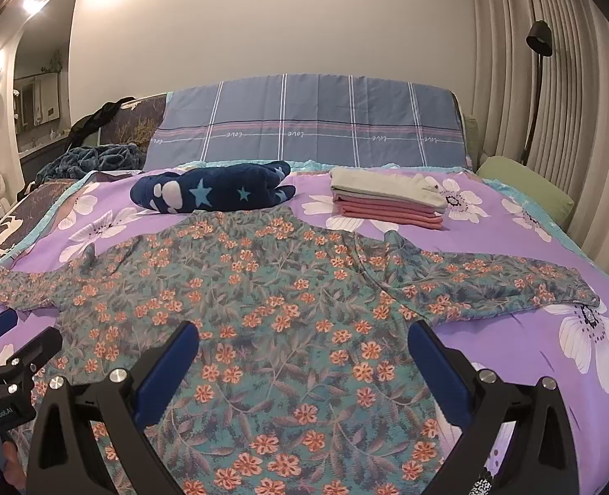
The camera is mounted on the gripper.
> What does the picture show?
It shows a floral garment laid flat on a purple bed in front of a robot gripper, with folded cloths and a blue backrest behind it.
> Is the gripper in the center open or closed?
The gripper is open, with its two blue-padded jaws spread wide apart.
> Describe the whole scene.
A floral long-sleeved garment is spread out on a bed with a purple flowered cover, and black gripper jaws with blue pads reach in from the bottom. Behind the garment are a rolled dark blue cloth with stars and a stack of folded white and pink cloths. A large blue striped backrest, a green cushion, a black lamp and pale curtains are farther back.
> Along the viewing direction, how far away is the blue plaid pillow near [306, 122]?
about 98.1cm
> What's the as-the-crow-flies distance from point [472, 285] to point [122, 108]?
about 160.0cm
